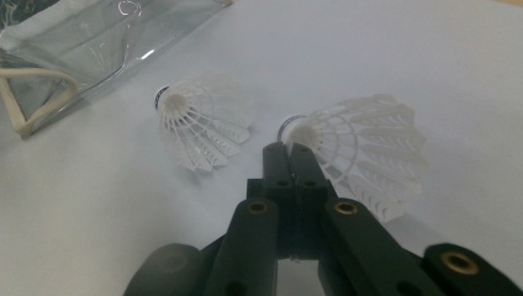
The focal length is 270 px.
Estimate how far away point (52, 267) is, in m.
0.167
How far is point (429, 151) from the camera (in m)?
0.153
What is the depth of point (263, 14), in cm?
26.8
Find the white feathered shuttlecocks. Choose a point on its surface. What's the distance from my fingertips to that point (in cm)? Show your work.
Where the fingertips would meet: pixel (282, 163), depth ≈ 11.2 cm
White feathered shuttlecocks: pixel (201, 121), depth ≈ 19.9 cm
Forward = object depth − fingertip depth = 19.9 − 11.2 = 8.7 cm
Right of the fingertips ≈ -5.3 cm
Down from the fingertips ≈ -2.6 cm
Distance = √(forward² + right² + down²) = √(8.7² + (-5.3)² + (-2.6)²) = 10.5 cm
